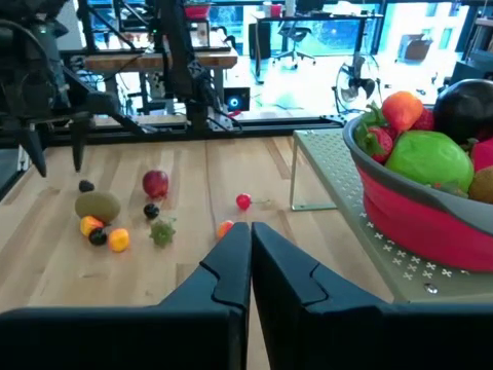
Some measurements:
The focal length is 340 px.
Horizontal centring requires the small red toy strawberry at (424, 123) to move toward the left.
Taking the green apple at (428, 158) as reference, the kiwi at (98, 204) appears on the left side in the photo.
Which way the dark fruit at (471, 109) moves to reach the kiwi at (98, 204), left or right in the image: left.
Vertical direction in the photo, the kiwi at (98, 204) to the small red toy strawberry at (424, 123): up.
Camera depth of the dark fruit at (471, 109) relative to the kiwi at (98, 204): closer.
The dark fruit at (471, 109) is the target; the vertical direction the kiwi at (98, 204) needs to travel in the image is up.
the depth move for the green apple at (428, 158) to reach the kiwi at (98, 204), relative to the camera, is farther
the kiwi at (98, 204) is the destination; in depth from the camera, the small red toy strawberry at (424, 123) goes farther
